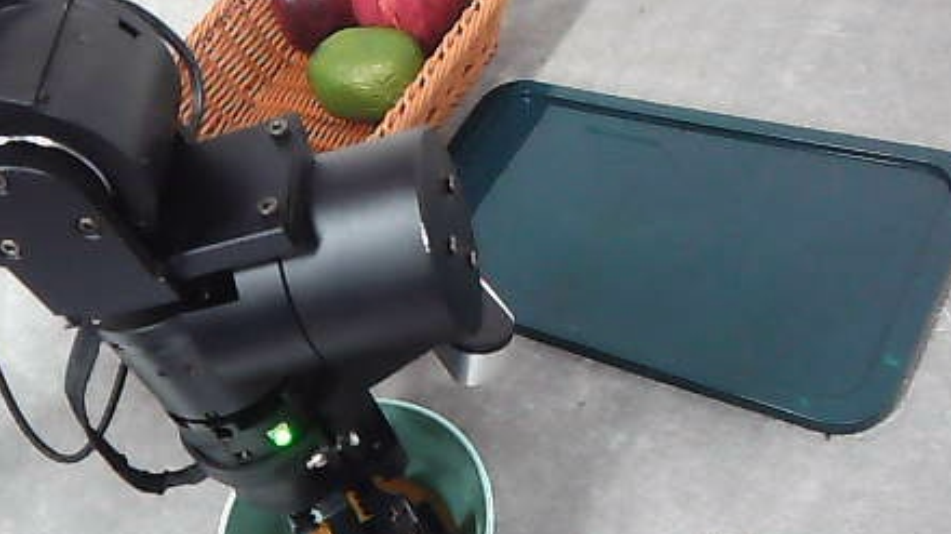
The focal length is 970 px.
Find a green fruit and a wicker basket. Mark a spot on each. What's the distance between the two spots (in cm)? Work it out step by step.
Green fruit: pixel (362, 70), depth ≈ 56.3 cm
Wicker basket: pixel (256, 72), depth ≈ 65.2 cm
Offset across the image ≈ 7.3 cm
Depth offset = 65.2 - 56.3 = 8.9 cm
Straight-line distance = sqrt(offset across the image^2 + depth offset^2) = sqrt(7.3^2 + 8.9^2) = 11.5 cm
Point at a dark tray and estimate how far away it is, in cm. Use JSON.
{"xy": [751, 264], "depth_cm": 46.9}
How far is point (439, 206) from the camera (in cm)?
27.5
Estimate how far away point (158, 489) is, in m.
0.406
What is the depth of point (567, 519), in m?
0.430
